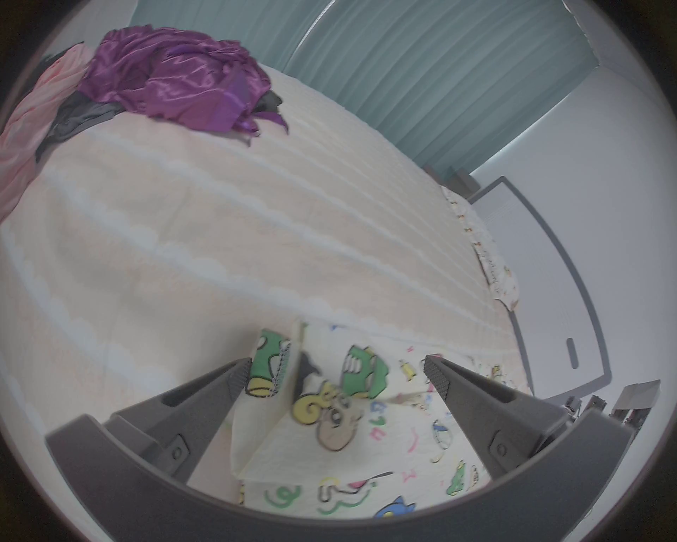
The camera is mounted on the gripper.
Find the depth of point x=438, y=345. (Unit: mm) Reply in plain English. In camera coordinates, point x=438, y=345 has a depth of 220 mm.
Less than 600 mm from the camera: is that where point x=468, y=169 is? no
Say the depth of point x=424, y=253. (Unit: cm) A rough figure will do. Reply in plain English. The camera sees point x=424, y=253 at a depth of 32 cm.
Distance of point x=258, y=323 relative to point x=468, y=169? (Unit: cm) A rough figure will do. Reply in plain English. As the crow flies, point x=468, y=169 to point x=258, y=323 is 196 cm.
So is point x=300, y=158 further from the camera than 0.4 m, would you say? no
